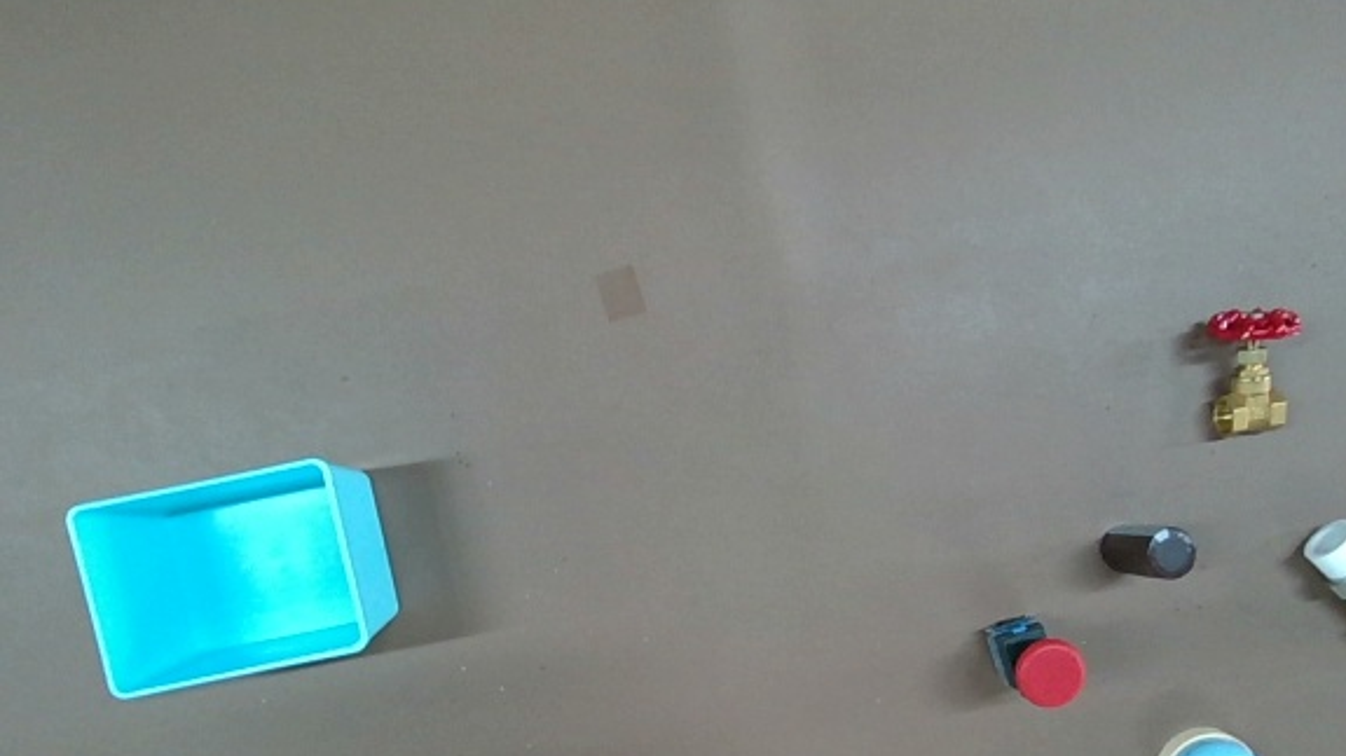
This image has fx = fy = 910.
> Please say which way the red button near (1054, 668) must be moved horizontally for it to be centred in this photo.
Left.
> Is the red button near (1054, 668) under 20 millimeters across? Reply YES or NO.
NO.
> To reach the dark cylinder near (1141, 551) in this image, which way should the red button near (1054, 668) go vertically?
Up.
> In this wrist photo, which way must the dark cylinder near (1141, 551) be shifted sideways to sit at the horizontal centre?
Left.
